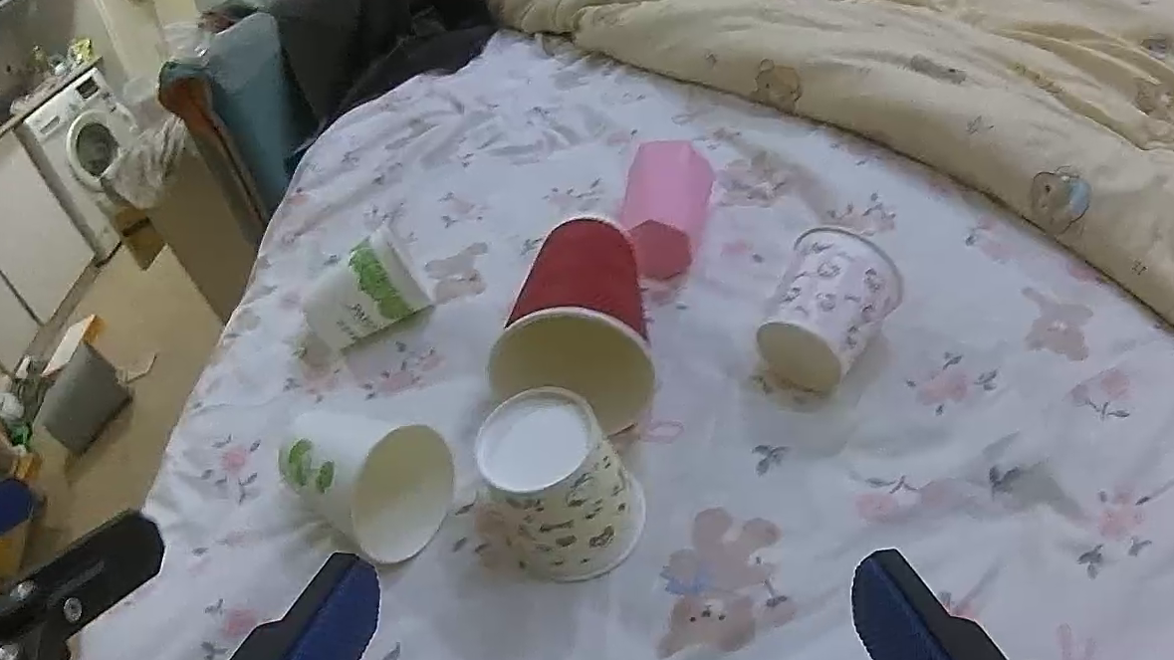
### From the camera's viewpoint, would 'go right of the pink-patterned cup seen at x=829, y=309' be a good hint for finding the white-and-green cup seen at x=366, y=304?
no

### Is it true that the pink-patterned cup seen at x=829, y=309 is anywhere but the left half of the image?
yes

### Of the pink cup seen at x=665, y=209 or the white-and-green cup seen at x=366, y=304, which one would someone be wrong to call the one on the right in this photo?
the white-and-green cup

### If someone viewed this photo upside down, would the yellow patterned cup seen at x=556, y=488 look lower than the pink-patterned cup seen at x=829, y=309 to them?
no

